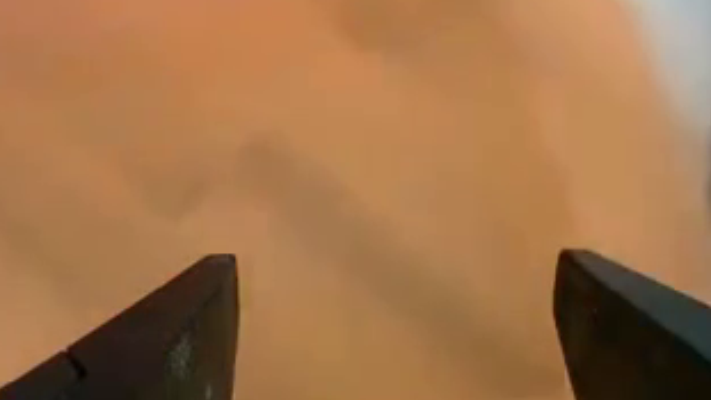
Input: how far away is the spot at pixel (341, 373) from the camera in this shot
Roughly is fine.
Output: 25 cm.
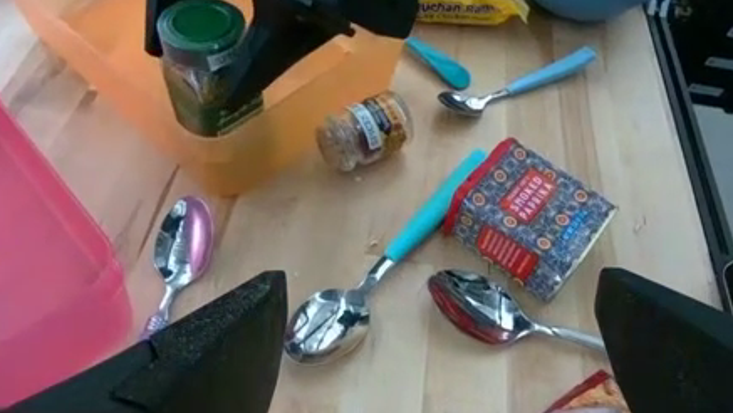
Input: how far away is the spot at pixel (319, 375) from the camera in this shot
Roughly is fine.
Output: 29 cm.
